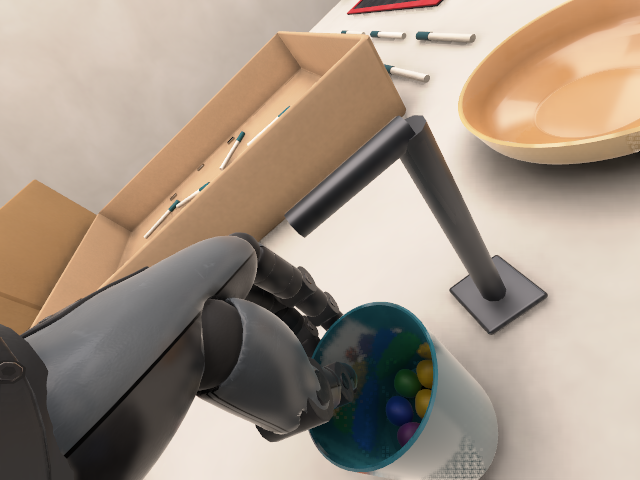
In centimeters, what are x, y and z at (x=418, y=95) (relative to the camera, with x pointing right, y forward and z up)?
(13.5, 41.3, 19.8)

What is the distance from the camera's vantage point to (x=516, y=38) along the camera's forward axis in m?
0.279

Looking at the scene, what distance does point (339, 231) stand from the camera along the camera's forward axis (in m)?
0.351

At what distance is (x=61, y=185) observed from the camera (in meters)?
2.057

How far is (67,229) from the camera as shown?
79.7cm

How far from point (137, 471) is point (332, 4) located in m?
2.448

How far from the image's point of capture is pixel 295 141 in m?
0.379

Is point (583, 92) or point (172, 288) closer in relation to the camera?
point (172, 288)

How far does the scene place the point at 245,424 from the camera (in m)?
0.276

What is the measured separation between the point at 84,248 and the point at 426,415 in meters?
0.892

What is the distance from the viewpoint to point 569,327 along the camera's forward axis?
0.578 ft

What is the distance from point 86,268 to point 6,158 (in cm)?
191.9

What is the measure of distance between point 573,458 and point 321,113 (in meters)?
0.364

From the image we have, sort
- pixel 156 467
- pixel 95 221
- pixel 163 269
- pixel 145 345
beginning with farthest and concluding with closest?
1. pixel 95 221
2. pixel 156 467
3. pixel 163 269
4. pixel 145 345

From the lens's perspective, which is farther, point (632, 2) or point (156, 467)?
point (156, 467)

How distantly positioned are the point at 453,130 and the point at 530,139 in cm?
9.3

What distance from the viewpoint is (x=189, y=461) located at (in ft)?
0.956

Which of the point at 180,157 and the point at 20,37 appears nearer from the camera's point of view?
the point at 180,157

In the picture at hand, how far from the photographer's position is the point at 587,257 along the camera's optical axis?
0.190m

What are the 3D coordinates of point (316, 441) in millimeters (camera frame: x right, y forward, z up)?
(-2, 139, -93)

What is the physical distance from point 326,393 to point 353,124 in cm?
34.8

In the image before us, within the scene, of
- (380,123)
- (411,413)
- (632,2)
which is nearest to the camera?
(411,413)

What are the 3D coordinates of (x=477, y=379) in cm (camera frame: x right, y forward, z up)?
(9.8, 18.9, -8.7)
